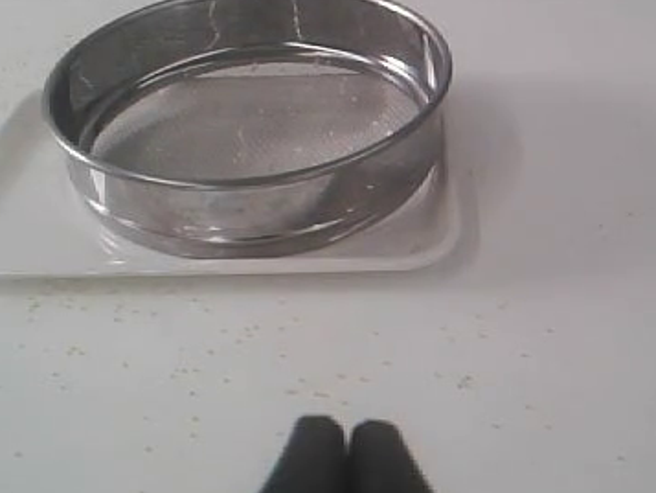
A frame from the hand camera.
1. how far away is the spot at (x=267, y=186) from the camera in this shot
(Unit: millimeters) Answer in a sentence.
The spot at (x=267, y=186) sits about 380mm away.
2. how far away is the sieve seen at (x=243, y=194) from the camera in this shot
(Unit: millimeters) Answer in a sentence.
The sieve seen at (x=243, y=194) sits about 380mm away.
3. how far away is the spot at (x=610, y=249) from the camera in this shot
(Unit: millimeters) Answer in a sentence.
The spot at (x=610, y=249) sits about 409mm away.
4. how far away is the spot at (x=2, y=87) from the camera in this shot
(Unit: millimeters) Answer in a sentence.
The spot at (x=2, y=87) sits about 593mm away.
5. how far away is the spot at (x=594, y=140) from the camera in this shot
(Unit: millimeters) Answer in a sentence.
The spot at (x=594, y=140) sits about 487mm away.
